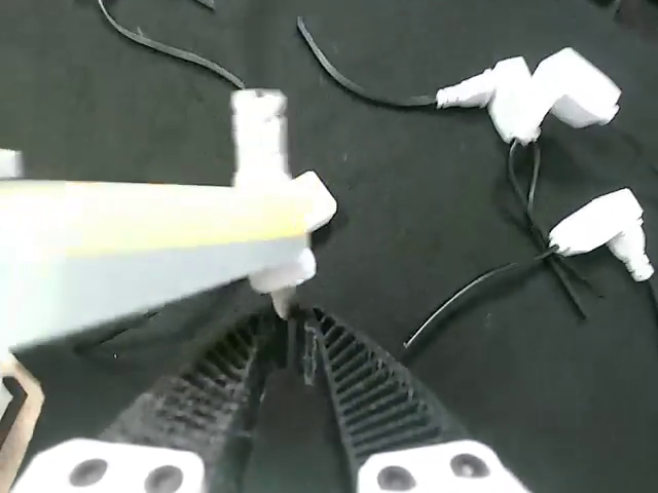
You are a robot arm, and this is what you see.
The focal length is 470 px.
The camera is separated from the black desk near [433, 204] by 316 millimetres.
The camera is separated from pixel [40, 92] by 308 millimetres.
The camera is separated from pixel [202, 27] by 337 millimetres.
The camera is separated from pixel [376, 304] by 291 millimetres.
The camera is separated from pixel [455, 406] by 279 millimetres.
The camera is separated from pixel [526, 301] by 302 millimetres.
